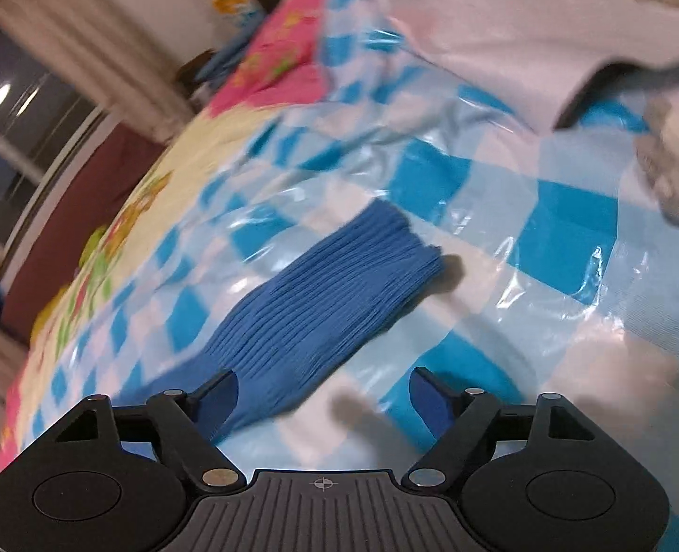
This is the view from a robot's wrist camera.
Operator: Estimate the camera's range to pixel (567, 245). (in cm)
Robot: 14.4 cm
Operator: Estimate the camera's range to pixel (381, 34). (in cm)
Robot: 37.1 cm
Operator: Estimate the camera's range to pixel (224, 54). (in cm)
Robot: 118.1 cm
